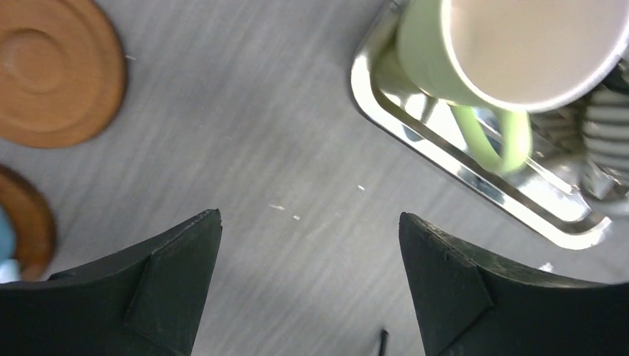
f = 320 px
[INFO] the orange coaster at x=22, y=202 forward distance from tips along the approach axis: 50 mm.
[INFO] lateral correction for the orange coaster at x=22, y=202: Left.
